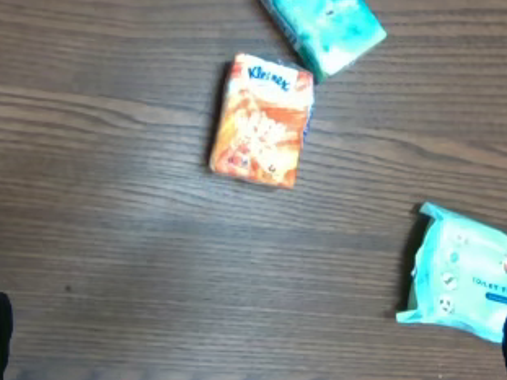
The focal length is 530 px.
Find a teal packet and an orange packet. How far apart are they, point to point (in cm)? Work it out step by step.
Teal packet: pixel (476, 265), depth ≈ 34.4 cm
Orange packet: pixel (268, 101), depth ≈ 31.9 cm
Gap in the image plane ≈ 17.3 cm
Depth gap = 34.4 - 31.9 = 2.5 cm
Straight-line distance = sqrt(gap in the image plane^2 + depth gap^2) = sqrt(17.3^2 + 2.5^2) = 17.5 cm
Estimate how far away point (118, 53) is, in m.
0.33
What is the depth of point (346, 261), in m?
0.35
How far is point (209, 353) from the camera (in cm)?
32.3
